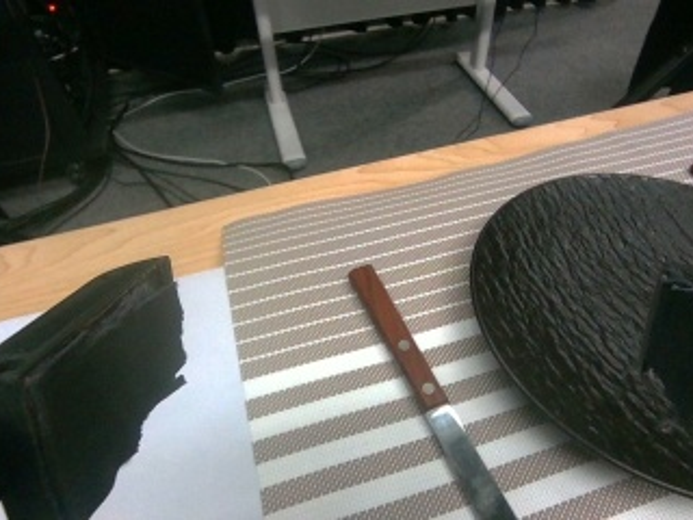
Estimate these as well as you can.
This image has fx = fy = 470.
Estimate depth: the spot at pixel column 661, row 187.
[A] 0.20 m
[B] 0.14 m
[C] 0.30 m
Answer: C
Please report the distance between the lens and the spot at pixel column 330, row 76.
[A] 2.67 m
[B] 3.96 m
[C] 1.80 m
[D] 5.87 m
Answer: C
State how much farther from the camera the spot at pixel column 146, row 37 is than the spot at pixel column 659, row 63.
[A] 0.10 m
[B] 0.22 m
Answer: B
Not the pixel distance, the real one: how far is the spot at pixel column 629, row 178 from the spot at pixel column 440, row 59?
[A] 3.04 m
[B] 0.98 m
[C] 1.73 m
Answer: C
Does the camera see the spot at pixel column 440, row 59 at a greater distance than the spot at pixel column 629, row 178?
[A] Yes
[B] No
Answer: A
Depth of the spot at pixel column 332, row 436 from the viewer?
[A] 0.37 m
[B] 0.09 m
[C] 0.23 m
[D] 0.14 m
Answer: C
